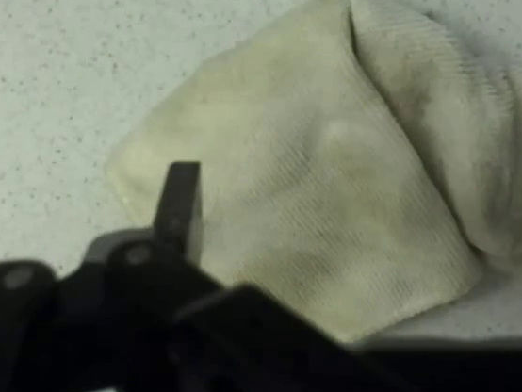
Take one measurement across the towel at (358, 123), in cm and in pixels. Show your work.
Actual size ≈ 12.9 cm
Opposite edges: (303, 4), (443, 302)
Size in the image = √((443 − 303)² + (302 − 4)²) = 329 px
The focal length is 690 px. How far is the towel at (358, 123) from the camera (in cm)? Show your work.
Depth = focal length × actual size ÷ size in the image = 690 × 12.9 ÷ 329 = 27.1 cm
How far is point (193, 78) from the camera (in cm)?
27.8
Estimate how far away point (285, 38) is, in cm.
24.9
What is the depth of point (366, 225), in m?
0.268
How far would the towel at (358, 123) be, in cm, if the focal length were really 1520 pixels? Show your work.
Depth = focal length × actual size ÷ size in the image = 1520 × 12.9 ÷ 329 = 59.6 cm
